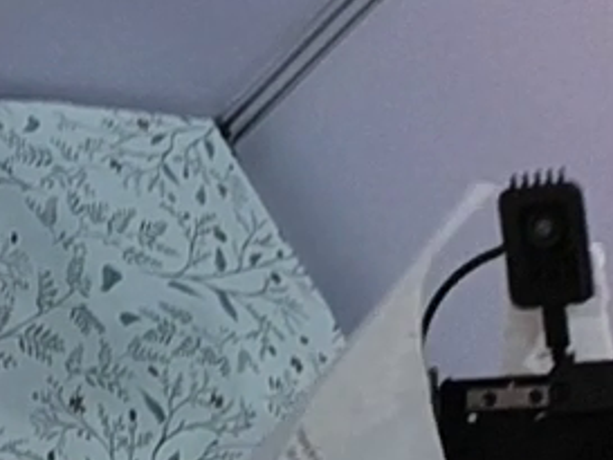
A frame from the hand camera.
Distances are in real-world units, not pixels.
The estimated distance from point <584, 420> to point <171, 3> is 555 millimetres.
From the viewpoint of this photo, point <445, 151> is 824 millimetres away.
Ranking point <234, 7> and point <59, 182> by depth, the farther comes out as point <234, 7>.
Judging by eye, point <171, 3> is 697 millimetres from the camera.
